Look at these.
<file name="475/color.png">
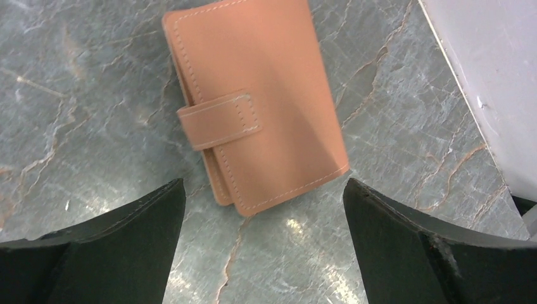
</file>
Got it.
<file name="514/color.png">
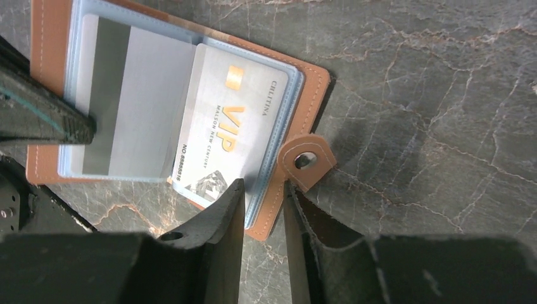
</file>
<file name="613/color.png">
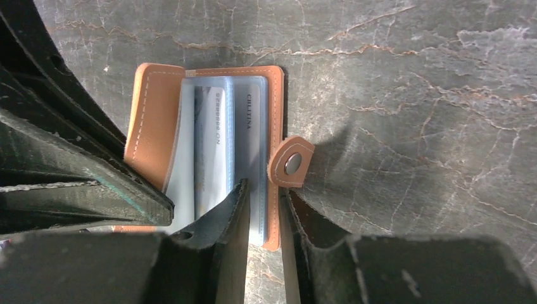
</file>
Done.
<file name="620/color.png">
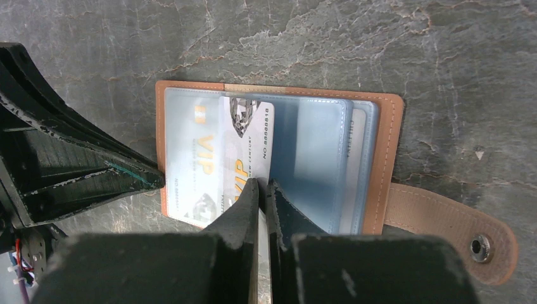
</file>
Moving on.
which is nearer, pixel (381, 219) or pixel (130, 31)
pixel (381, 219)
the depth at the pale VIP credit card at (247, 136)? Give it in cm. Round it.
roughly 16 centimeters
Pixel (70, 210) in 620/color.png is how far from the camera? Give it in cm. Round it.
roughly 18 centimeters
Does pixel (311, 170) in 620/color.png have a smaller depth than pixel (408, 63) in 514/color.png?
no
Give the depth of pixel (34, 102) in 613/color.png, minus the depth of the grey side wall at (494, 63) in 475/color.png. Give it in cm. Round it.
-8 centimeters
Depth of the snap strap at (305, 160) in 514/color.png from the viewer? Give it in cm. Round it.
roughly 14 centimeters
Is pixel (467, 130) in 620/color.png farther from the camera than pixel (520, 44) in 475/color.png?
no
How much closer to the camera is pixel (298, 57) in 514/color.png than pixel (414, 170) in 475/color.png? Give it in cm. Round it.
5 centimeters
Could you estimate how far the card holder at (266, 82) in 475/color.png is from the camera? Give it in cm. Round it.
roughly 14 centimeters
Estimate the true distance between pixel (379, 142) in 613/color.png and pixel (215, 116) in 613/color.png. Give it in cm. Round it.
roughly 8 centimeters
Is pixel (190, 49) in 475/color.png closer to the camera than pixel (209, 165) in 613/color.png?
yes
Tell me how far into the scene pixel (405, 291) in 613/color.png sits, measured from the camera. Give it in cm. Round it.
roughly 3 centimeters
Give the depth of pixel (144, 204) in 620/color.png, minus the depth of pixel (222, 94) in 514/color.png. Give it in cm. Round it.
9 centimeters
